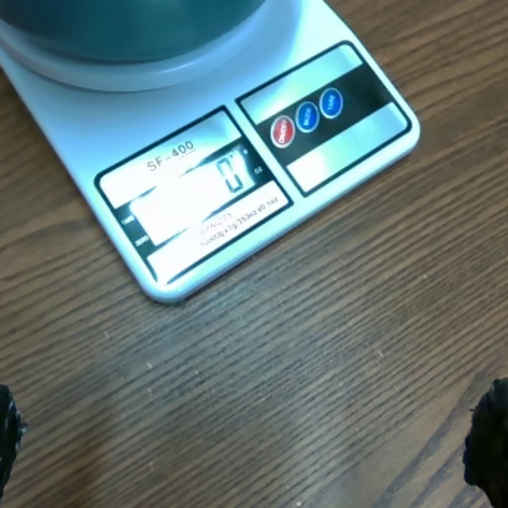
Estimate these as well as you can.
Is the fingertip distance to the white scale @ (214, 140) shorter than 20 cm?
Yes.
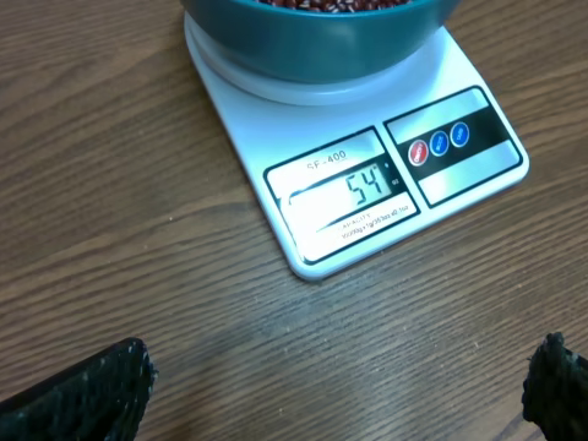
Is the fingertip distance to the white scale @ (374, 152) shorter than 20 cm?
Yes.
